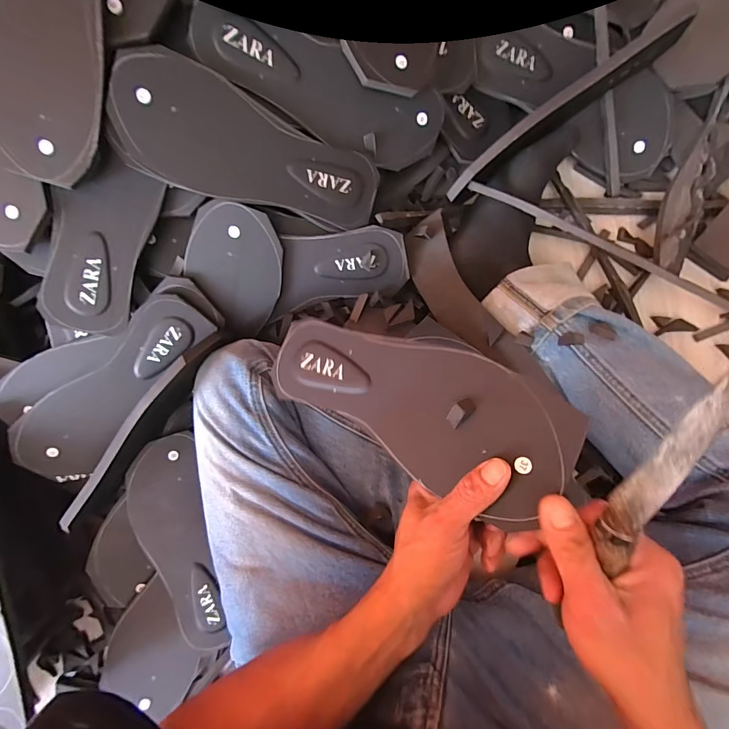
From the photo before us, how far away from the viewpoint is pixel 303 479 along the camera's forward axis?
374 mm

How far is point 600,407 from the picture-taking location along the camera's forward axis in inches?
14.72

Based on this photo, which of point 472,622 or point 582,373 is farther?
point 582,373

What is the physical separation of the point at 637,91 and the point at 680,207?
135mm

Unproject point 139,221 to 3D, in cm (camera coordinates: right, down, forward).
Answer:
(-22.1, -14.0, 38.4)

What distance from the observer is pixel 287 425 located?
1.255 ft

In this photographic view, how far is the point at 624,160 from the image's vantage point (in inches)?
17.78

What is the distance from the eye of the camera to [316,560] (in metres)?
0.361

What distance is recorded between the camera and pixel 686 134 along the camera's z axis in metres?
0.438

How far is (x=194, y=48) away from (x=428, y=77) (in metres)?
0.220

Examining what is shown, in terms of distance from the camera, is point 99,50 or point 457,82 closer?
point 99,50

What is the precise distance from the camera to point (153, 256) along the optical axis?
428 millimetres

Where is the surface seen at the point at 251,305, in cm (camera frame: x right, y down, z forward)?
(-12.7, -6.6, 43.8)

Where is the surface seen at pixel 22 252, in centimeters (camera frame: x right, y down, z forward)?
(-31.6, -10.3, 36.2)

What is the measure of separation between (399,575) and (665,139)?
1.757 ft

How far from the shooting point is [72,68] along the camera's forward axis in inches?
13.12

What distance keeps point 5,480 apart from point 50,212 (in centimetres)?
28.4

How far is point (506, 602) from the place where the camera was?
0.349 metres

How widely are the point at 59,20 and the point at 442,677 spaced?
0.618 meters

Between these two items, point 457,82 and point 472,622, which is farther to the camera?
point 457,82

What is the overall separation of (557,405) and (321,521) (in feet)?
0.760
